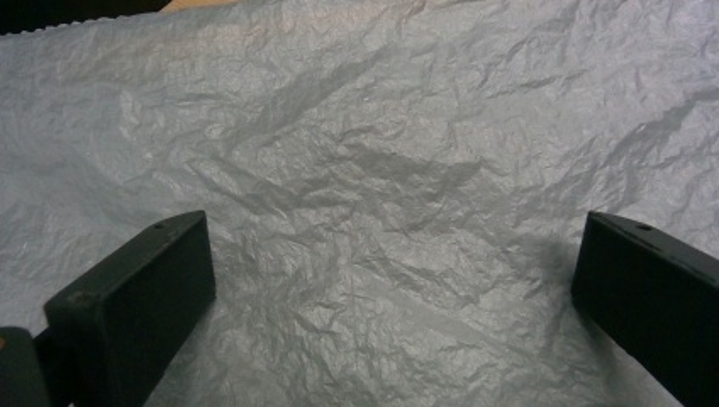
Query: Distance of pixel 294,165 from the lens?
Result: 5.4 inches.
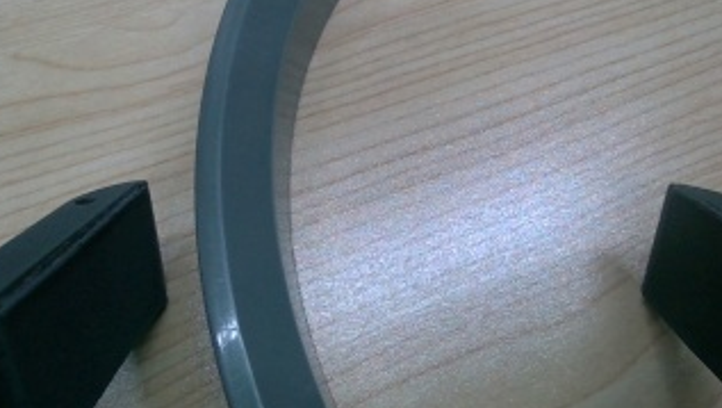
Query: Distance of pixel 431,7 from the lens?
Result: 4.9 inches.
